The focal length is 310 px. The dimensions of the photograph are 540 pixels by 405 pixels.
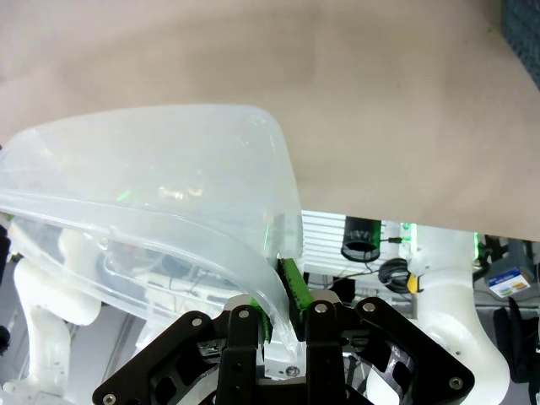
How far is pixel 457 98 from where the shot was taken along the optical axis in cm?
24.5

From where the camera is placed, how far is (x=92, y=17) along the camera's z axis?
0.254 metres

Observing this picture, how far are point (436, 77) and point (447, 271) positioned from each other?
35.1 centimetres

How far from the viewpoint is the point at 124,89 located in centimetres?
33.6

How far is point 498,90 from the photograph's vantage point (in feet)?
0.723

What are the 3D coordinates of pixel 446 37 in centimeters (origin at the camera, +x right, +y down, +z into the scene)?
(15.1, -14.7, 20.3)

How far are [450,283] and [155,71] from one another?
53.1cm

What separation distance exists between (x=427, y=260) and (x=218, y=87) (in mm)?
450

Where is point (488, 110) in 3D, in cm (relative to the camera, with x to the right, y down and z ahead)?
(21.9, -9.9, 24.2)

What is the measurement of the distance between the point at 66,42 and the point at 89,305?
0.534 meters

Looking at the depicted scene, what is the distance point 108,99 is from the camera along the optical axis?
35.2cm

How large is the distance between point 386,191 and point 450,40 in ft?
0.692

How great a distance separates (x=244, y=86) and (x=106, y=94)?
196 millimetres

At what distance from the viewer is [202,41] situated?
267 millimetres

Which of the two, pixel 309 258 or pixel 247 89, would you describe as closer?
pixel 247 89

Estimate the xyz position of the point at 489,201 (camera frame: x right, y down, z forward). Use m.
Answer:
(0.289, -0.010, 0.332)

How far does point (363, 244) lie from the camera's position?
0.589m

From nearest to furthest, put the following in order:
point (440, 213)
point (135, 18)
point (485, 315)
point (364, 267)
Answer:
point (135, 18) → point (440, 213) → point (364, 267) → point (485, 315)

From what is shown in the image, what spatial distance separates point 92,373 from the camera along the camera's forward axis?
2496 mm

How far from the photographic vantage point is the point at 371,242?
1.906ft

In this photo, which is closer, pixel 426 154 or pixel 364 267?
pixel 426 154

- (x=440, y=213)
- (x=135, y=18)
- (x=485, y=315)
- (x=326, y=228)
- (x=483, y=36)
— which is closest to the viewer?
(x=483, y=36)

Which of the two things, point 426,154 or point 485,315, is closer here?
point 426,154
